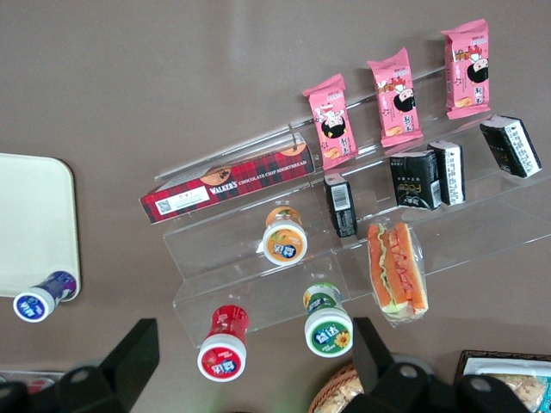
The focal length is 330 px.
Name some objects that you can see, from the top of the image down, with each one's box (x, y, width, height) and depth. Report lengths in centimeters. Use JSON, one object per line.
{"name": "pink snack packet", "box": [442, 19, 48, 100], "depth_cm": 43.6}
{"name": "pink snack packet", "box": [368, 47, 55, 100], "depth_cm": 44.8}
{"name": "clear acrylic display shelf", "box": [157, 69, 394, 278], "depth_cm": 58.0}
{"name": "pink snack packet", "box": [303, 74, 54, 96], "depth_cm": 45.7}
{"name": "small black box", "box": [480, 115, 62, 63], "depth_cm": 39.5}
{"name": "small black box", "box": [427, 141, 39, 65], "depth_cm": 40.0}
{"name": "red plaid cookie box", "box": [140, 142, 174, 82], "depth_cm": 44.9}
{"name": "small black box", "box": [389, 151, 53, 59], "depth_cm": 41.4}
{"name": "white plastic tray", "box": [0, 153, 81, 146], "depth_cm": 58.3}
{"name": "small black box", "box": [325, 174, 32, 63], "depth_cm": 42.1}
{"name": "packaged sandwich", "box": [368, 222, 61, 103], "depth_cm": 37.1}
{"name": "brown wicker basket", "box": [308, 364, 49, 49], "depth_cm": 61.8}

